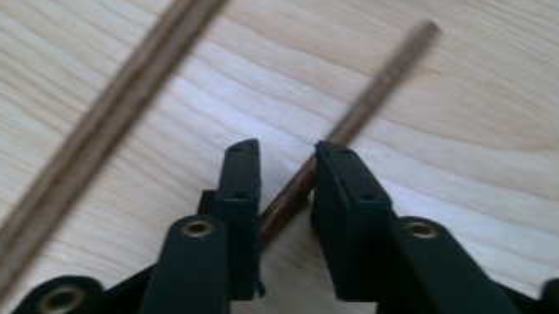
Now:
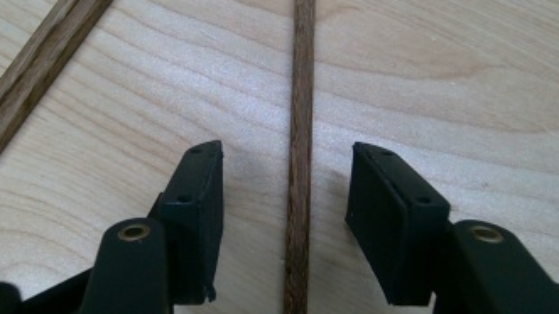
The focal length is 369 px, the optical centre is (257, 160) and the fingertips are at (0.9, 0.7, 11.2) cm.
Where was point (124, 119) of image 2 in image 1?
[205, 175]
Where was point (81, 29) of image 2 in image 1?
[161, 75]
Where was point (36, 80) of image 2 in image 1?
[115, 127]
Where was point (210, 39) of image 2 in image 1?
[294, 95]
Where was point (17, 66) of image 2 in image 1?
[95, 112]
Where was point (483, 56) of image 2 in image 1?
out of view
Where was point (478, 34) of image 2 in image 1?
out of view
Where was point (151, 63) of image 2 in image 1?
[233, 116]
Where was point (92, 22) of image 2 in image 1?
[169, 68]
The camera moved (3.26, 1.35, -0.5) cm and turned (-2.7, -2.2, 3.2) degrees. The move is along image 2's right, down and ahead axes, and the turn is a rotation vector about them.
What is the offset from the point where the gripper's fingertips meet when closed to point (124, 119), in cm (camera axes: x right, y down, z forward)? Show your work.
In image 1: (205, 175)
Lens distortion: small
Corrected for the turn = (205, 175) rotated by (2.7, 2.2, -3.2) degrees = (220, 160)
Disparity in x = 220 − 124 = 96 px
Pixels from centre = 220 − 257 = -37 px
Depth = (focal length × move right − pixels from centre × move ahead) / disparity = (369 × 3.26 − (-37) × (-0.5)) / 96 = (1202.94 − 18.5) / 96 = 1184.44 / 96 = 12.3 cm
Right of the camera = (x − centre x) × depth / focal length = (124 − 257) × 12.3 / 369 = -4.4 cm
Down from the camera = (y − centre y) × depth / focal length = (119 − 160) × 12.3 / 369 = -1.4 cm
From the fingertips = (right, down, depth) − fingertips = (-4.4, -1.4, 12.3) − (0.9, 0.7, 11.2) = (-5.3, -2.1, 1.1) cm
Between the fingers? no
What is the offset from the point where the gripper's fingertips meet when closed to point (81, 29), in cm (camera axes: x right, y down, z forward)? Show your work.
In image 1: (161, 75)
Lens distortion: small
Corrected for the turn = (161, 75) rotated by (2.7, 2.2, -3.2) degrees = (170, 63)
Disparity in x = 170 − 81 = 89 px
Pixels from centre = 170 − 257 = -87 px
Depth = (focal length × move right − pixels from centre × move ahead) / disparity = (369 × 3.26 − (-87) × (-0.5)) / 89 = (1202.94 − 43.5) / 89 = 1159.44 / 89 = 13.0 cm
Right of the camera = (x − centre x) × depth / focal length = (81 − 257) × 13.0 / 369 = -6.2 cm
Down from the camera = (y − centre y) × depth / focal length = (29 − 160) × 13.0 / 369 = -4.6 cm
From the fingertips = (right, down, depth) − fingertips = (-6.2, -4.6, 13.0) − (0.9, 0.7, 11.2) = (-7.1, -5.3, 1.8) cm
Between the fingers? no
